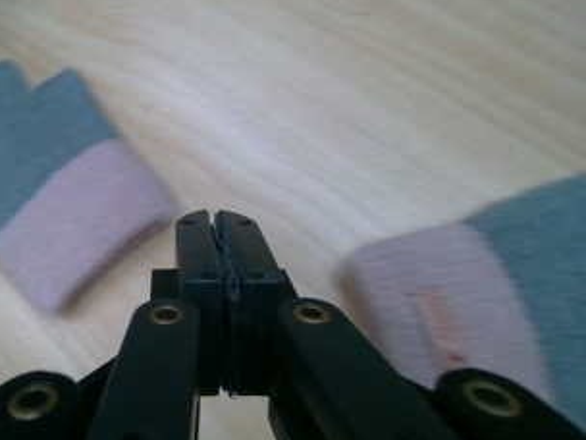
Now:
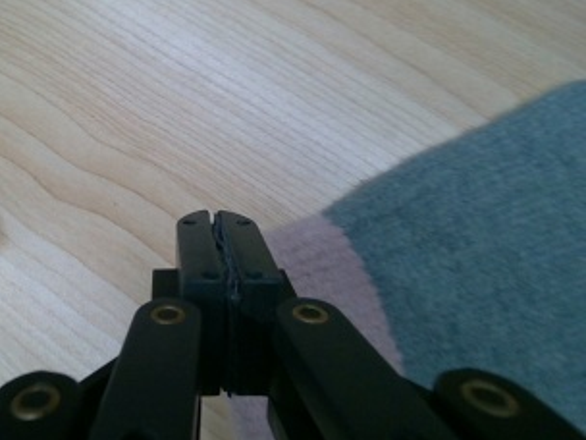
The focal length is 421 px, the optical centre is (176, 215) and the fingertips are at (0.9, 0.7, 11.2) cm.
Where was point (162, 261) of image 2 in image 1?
[321, 251]
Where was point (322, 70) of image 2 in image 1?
[456, 119]
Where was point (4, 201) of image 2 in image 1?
[191, 193]
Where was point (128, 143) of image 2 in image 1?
[294, 160]
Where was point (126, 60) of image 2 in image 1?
[295, 100]
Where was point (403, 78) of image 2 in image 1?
[524, 130]
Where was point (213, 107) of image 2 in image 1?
[365, 139]
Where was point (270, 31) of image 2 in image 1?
[411, 88]
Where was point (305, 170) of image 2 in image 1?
[442, 191]
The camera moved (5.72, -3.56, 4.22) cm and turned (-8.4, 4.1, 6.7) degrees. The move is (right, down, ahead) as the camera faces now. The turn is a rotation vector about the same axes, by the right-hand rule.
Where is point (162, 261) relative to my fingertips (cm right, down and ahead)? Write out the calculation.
In image 1: (321, 251)
Lens distortion: small
Without the rotation = (321, 251) rotated by (8.4, -4.1, -6.7) degrees = (288, 174)
Disparity in x = 288 − 162 = 126 px
Pixels from centre = 288 − 176 = 112 px
Depth = (focal length × move right − pixels from centre × move ahead) ÷ disparity = (421 × 5.72 − 112 × 4.22) ÷ 126 = (2408.12 − 472.64) ÷ 126 = 1935.48 ÷ 126 = 15.4 cm
Right of the camera = (x − centre x) × depth ÷ focal length = (162 − 176) × 15.4 ÷ 421 = -0.5 cm
Down from the camera = (y − centre y) × depth ÷ focal length = (261 − 215) × 15.4 ÷ 421 = 1.7 cm
Offset = (right, down, depth) − fingertips = (-0.5, 1.7, 15.4) − (0.9, 0.7, 11.2) = (-1.4, 1.0, 4.2) cm
Would closing now pinch that exact spot? no
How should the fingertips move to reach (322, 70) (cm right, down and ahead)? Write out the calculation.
In image 1: (456, 119)
Lens distortion: small
Without the rotation = (456, 119) rotated by (8.4, -4.1, -6.7) degrees = (411, 26)
Disparity in x = 411 − 322 = 89 px
Pixels from centre = 411 − 176 = 235 px
Depth = (focal length × move right − pixels from centre × move ahead) ÷ disparity = (421 × 5.72 − 235 × 4.22) ÷ 89 = (2408.12 − 991.7) ÷ 89 = 1416.42 ÷ 89 = 15.9 cm
Right of the camera = (x − centre x) × depth ÷ focal length = (322 − 176) × 15.9 ÷ 421 = 5.5 cm
Down from the camera = (y − centre y) × depth ÷ focal length = (70 − 215) × 15.9 ÷ 421 = -5.5 cm
Offset = (right, down, depth) − fingertips = (5.5, -5.5, 15.9) − (0.9, 0.7, 11.2) = (4.6, -6.2, 4.7) cm
Would closing now pinch that exact spot? no
